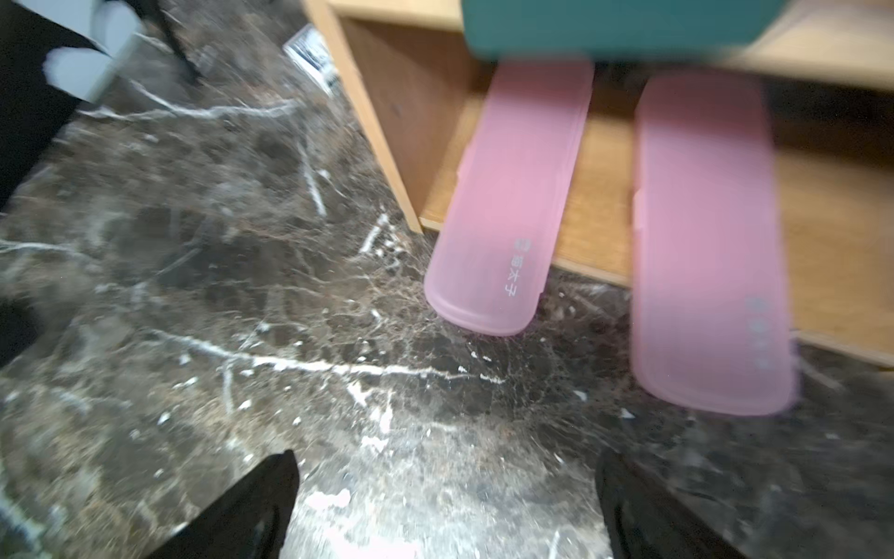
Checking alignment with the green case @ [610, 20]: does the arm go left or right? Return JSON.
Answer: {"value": "right"}
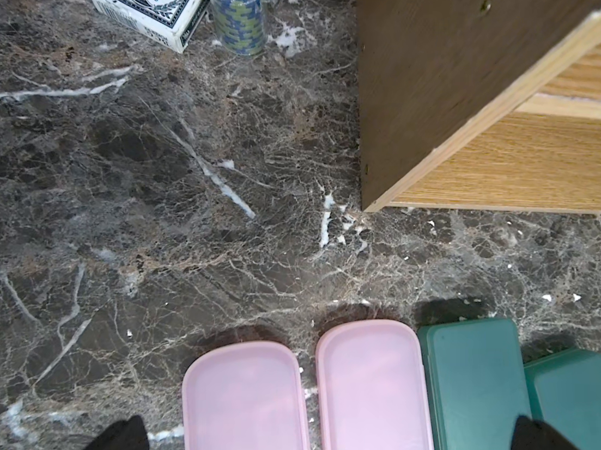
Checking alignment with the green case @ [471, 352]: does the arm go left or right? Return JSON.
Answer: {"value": "right"}
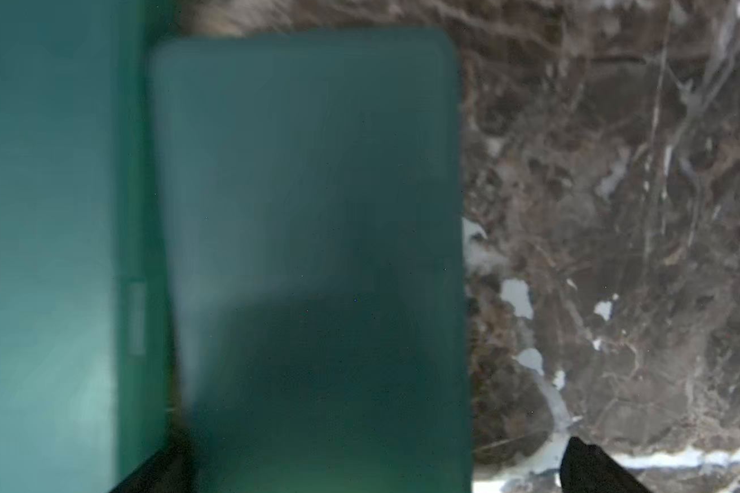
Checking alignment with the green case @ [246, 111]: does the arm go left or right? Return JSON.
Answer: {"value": "left"}
